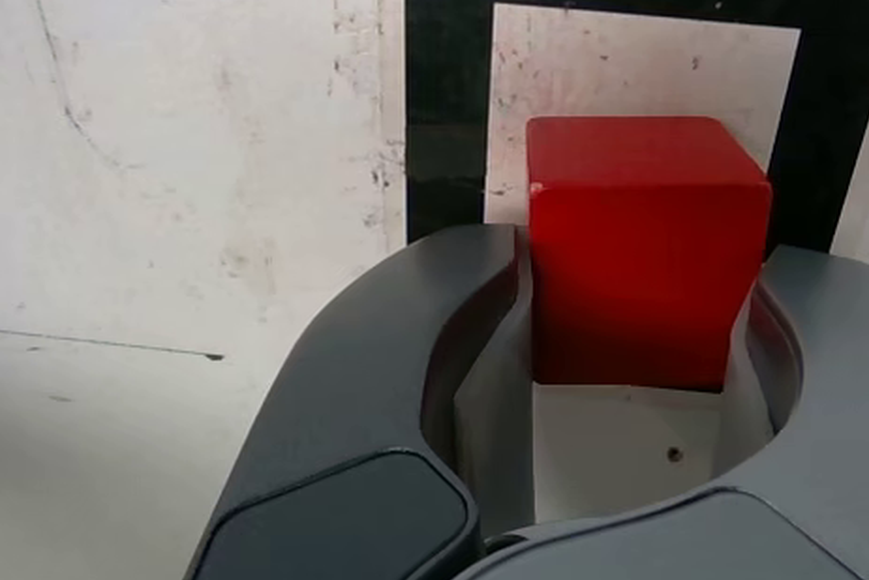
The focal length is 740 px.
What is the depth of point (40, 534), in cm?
23.7
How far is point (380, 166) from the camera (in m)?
0.16
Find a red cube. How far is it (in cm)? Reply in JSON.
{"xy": [646, 207], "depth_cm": 11.1}
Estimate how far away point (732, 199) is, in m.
0.11
